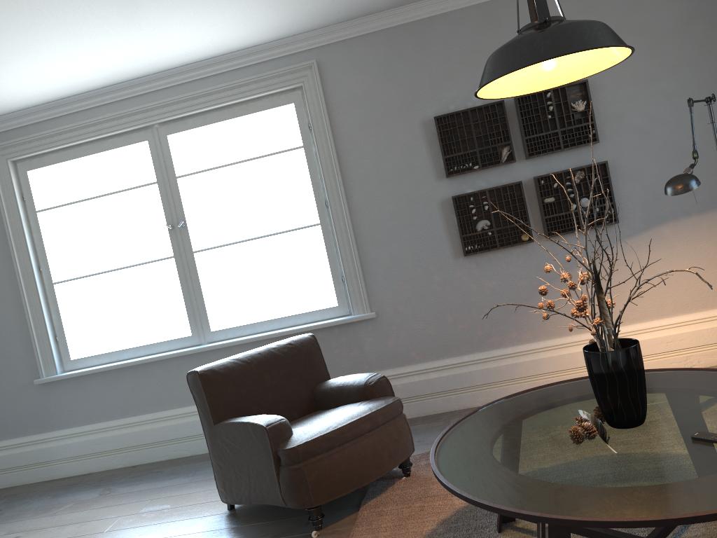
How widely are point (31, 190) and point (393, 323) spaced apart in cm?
291

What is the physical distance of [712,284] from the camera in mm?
4034

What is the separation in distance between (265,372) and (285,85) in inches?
80.2

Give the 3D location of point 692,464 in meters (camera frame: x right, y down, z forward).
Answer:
(0.91, 0.54, 1.68)

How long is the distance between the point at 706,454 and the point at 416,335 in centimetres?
266

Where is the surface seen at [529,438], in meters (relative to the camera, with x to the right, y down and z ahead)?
(0.59, 0.59, 2.13)

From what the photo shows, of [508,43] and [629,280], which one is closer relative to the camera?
[508,43]

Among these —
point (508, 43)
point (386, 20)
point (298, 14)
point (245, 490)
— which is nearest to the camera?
point (508, 43)

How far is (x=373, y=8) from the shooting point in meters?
4.04

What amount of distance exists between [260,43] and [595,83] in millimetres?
2246

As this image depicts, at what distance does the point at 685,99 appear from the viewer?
398 cm

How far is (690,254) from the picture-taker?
404 centimetres

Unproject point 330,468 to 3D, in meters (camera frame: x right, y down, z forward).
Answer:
(-0.13, 0.92, 2.82)

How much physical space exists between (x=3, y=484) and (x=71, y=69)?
3.19 metres

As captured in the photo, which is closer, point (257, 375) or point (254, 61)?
point (257, 375)

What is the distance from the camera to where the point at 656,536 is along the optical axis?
2.09 m

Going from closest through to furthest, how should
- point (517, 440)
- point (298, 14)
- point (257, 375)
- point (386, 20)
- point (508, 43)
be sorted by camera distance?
1. point (508, 43)
2. point (517, 440)
3. point (257, 375)
4. point (298, 14)
5. point (386, 20)

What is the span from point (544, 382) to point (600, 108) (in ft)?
6.04

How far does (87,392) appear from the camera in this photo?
15.4ft

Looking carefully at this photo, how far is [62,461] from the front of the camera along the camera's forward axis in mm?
4722

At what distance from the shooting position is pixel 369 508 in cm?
297

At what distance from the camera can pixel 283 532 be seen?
2.95m

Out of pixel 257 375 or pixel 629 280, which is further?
pixel 629 280
